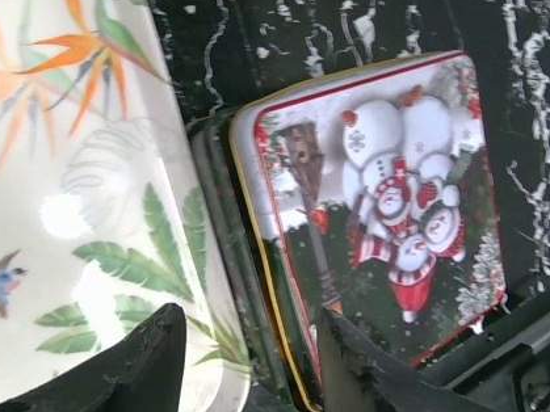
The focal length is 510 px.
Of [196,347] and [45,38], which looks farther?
[196,347]

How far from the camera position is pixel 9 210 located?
0.243m

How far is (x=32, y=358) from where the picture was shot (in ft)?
0.814

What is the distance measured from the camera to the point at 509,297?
436 mm

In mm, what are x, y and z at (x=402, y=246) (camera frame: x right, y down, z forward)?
(72, 23, 291)

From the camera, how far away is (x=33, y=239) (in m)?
0.248

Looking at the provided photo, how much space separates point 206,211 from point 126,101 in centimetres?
7.1

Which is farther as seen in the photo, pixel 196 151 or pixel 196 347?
pixel 196 347

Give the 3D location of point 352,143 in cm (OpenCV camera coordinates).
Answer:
(4.0, -3.1, 26.8)

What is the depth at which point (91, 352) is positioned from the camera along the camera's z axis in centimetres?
26.3

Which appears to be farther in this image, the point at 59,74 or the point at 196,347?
the point at 196,347

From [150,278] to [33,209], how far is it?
70mm

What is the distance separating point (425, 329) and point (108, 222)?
0.193 meters

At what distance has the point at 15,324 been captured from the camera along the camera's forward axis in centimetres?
24.4

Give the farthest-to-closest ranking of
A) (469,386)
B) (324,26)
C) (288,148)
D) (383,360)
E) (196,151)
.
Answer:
1. (469,386)
2. (324,26)
3. (196,151)
4. (288,148)
5. (383,360)

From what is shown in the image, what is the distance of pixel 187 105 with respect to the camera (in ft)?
0.958

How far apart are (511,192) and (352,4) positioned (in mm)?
207

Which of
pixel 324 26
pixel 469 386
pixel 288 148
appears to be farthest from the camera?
pixel 469 386

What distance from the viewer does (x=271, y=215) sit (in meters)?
0.242

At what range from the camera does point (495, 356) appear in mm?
450

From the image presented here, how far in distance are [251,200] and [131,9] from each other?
0.116m

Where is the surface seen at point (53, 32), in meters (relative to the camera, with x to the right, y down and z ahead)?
(-0.108, -0.084, 0.253)

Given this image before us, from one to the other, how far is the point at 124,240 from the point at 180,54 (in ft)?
0.353
